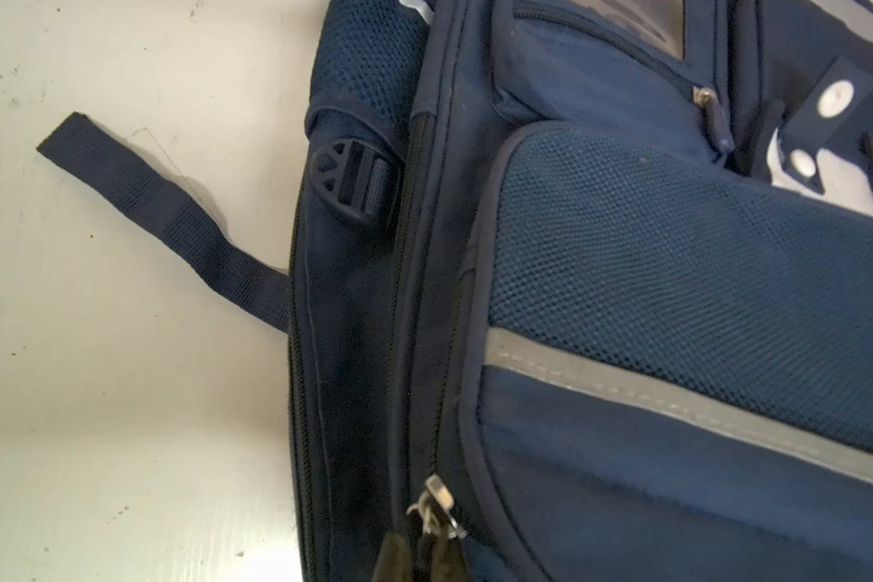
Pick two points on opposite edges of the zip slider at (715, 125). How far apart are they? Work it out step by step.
Actual size: about 3.0 cm
Edges: (701, 87), (727, 154)
Size in the image = sqrt((727 - 701)^2 + (154 - 87)^2) = 72 px
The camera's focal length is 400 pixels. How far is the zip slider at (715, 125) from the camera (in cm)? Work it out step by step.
Depth = focal length * actual size / size in the image = 400 * 3.0 / 72 = 16.7 cm
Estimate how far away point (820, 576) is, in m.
0.097
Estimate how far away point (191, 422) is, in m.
0.187
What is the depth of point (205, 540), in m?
0.183
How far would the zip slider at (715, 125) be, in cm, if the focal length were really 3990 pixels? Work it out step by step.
Depth = focal length * actual size / size in the image = 3990 * 3.0 / 72 = 166.2 cm
